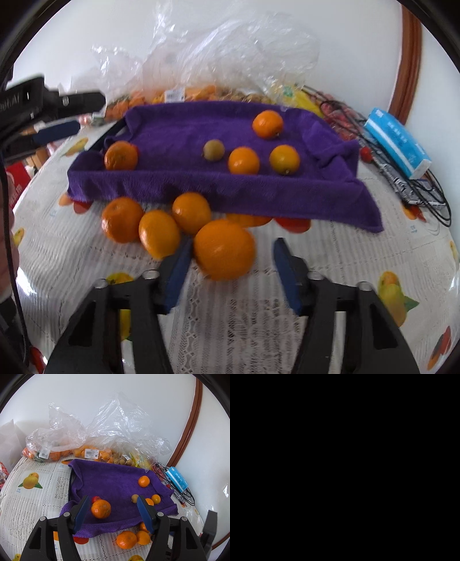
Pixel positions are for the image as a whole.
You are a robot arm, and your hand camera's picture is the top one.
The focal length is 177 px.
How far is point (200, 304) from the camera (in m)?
0.106
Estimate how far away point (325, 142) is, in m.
0.199
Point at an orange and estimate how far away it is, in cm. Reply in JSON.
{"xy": [224, 248], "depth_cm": 10.0}
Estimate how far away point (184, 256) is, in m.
0.096
